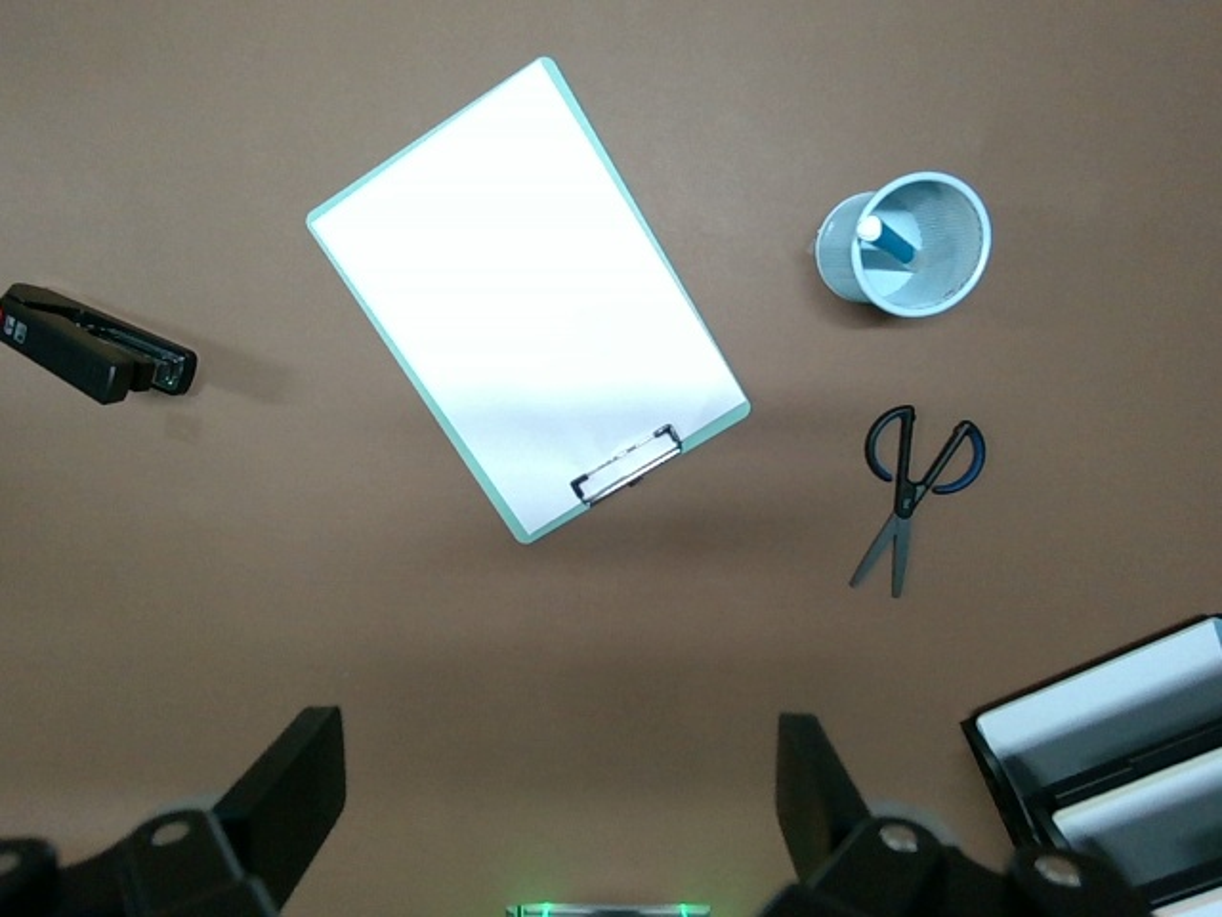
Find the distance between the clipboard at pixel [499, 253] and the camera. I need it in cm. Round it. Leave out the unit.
57
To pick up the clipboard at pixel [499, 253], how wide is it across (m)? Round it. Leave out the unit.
0.22
